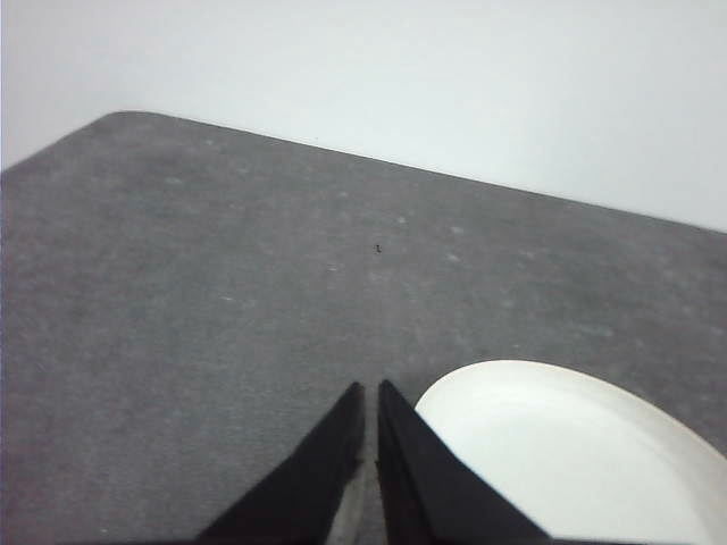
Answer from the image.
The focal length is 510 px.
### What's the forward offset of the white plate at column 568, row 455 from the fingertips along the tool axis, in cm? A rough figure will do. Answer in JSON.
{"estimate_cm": 14}

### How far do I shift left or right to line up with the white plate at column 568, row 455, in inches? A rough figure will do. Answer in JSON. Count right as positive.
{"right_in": 5}

